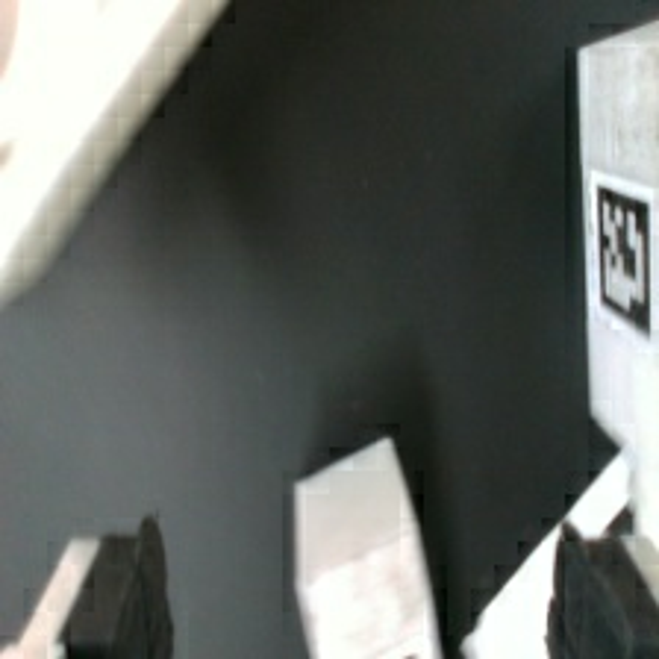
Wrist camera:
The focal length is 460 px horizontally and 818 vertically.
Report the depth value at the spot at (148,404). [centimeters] 13.5 cm
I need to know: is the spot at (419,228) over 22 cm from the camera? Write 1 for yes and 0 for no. 0
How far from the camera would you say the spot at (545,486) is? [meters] 0.150 m
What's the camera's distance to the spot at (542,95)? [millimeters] 130 mm
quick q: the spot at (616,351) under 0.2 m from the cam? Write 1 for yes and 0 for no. 1
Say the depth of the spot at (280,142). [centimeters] 12.6 cm
